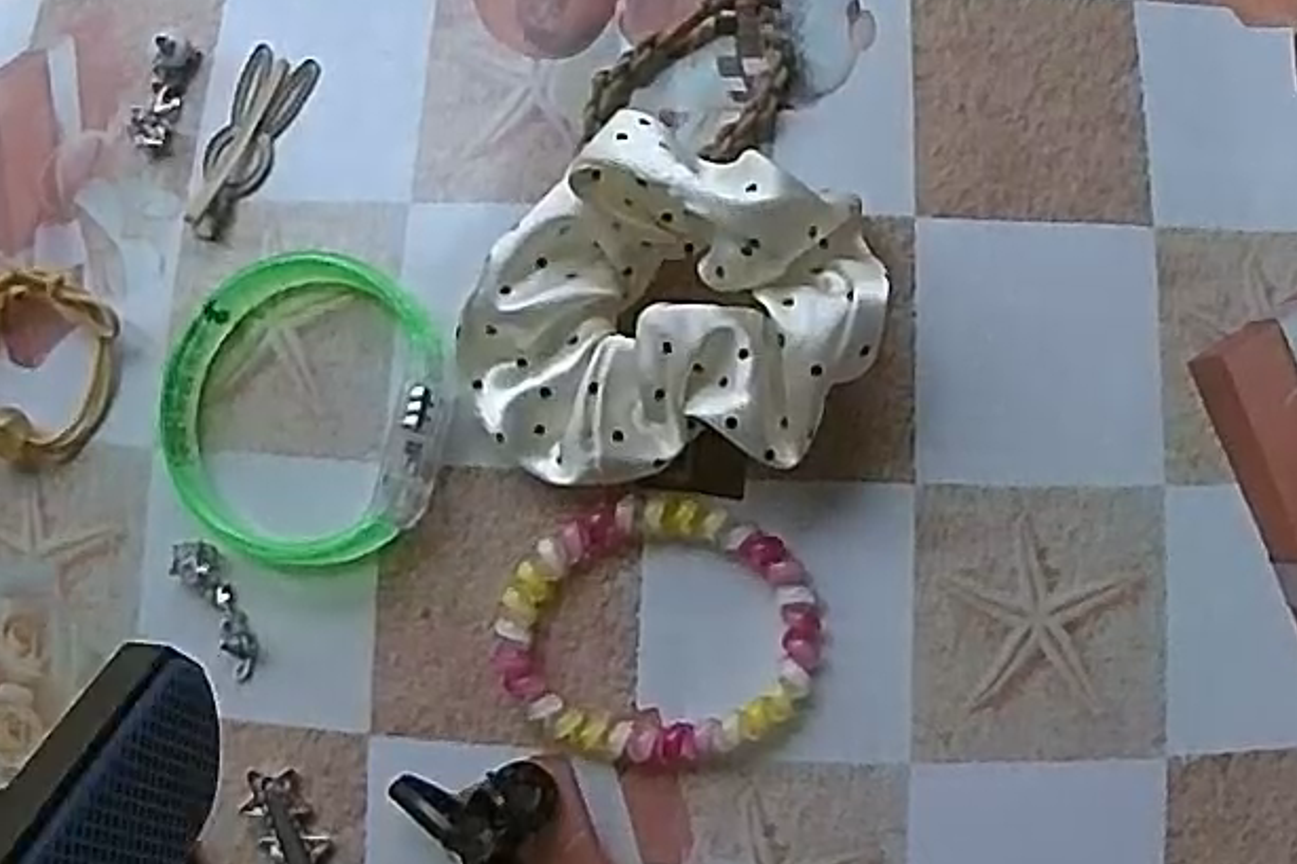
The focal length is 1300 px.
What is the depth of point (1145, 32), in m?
0.34
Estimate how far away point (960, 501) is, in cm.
30.6
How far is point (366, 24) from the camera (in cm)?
34.0
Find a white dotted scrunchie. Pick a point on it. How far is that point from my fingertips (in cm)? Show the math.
Where the fingertips would meet: at (772, 646), depth: about 12.9 cm
White dotted scrunchie: at (588, 396), depth: about 28.9 cm
Ahead = object depth - fingertip depth = 28.9 - 12.9 = 16.0 cm
Right of the fingertips: about -4.0 cm
Down from the fingertips: about -1.2 cm
Total distance = sqrt(ahead^2 + right^2 + down^2) = sqrt(16.0^2 + (-4.0)^2 + (-1.2)^2) = 16.5 cm
